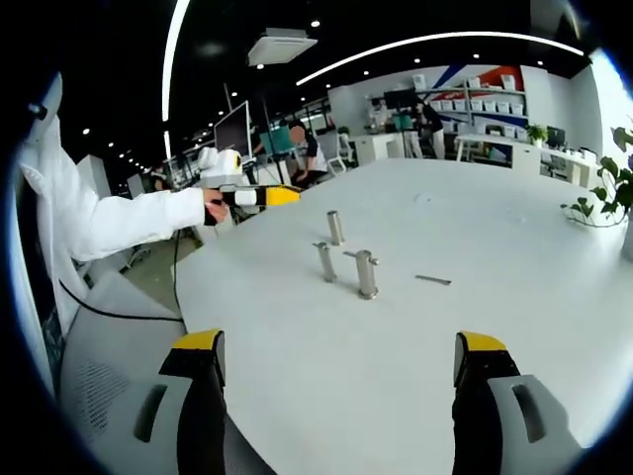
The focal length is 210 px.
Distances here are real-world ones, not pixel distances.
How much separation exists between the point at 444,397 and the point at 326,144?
9.765ft

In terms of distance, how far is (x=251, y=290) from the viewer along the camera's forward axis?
1.083ft

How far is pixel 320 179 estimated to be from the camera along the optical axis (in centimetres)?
247.4

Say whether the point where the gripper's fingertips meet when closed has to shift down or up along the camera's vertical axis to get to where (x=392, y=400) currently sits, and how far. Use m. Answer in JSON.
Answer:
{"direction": "down", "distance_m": 0.080}

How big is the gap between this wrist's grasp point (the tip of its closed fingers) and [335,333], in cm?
11.1

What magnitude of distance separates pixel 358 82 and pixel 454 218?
5898 millimetres

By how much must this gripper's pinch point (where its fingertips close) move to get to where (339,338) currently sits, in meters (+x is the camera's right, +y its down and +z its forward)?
(0.008, 0.047, 0.095)

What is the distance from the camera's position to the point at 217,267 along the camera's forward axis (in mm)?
423

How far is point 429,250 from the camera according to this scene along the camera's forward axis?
1.053 ft

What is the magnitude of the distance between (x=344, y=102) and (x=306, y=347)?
20.025ft

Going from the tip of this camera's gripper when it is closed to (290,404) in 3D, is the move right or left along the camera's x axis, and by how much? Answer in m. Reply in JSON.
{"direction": "left", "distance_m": 0.041}

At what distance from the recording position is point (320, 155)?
93.34 inches

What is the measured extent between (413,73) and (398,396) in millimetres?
5986

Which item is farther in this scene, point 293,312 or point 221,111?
point 221,111

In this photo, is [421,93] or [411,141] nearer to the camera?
[411,141]

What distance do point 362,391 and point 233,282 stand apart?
29.8cm

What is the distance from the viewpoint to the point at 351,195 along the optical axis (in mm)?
642

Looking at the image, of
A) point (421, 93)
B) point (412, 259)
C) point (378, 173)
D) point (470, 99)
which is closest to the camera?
point (412, 259)

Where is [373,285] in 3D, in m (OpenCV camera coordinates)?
(0.057, 0.055, 0.261)

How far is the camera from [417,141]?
3.47 metres

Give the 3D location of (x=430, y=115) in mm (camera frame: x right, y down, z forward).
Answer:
(2033, -2536, 3289)

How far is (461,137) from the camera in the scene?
7.557ft

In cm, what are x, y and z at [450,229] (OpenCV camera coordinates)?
(23.7, -2.6, 36.2)

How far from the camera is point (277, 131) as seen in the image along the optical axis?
172.0cm

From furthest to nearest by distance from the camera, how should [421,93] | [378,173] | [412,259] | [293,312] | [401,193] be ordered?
[421,93] > [378,173] > [401,193] > [412,259] > [293,312]

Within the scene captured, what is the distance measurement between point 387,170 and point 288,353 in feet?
2.72
